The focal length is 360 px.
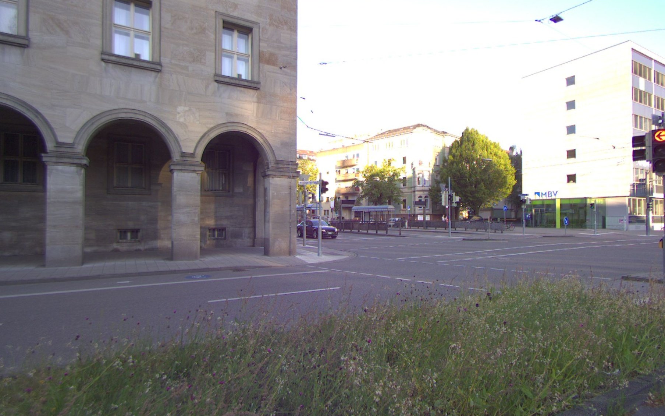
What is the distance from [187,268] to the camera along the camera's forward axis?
37.8 ft

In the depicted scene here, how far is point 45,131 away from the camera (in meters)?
11.1

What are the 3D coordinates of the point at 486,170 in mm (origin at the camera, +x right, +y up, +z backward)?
(23756, 5530, -55994)

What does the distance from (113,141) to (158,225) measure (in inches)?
152

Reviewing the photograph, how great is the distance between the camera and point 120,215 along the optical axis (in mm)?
15104

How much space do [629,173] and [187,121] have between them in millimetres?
53615

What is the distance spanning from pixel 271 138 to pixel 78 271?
311 inches

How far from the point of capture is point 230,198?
1740 cm

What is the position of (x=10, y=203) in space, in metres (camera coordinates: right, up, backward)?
(-11.86, 0.15, -13.34)

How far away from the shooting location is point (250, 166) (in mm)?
17887

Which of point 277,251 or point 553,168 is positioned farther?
point 553,168

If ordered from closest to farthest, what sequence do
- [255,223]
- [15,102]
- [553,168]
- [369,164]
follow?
[15,102] → [255,223] → [553,168] → [369,164]

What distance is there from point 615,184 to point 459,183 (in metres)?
19.2

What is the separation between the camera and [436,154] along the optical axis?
6640cm

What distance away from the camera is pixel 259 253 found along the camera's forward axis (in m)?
14.8

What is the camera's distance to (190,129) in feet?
43.5

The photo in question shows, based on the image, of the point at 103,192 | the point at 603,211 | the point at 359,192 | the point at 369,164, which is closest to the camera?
the point at 103,192

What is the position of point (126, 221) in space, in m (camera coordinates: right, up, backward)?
(-8.65, -0.54, -15.22)

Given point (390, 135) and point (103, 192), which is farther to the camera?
point (390, 135)

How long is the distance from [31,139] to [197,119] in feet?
21.6

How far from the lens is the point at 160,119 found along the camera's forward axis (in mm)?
12771

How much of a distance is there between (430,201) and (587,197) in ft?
78.4

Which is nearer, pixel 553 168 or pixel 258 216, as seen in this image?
pixel 258 216
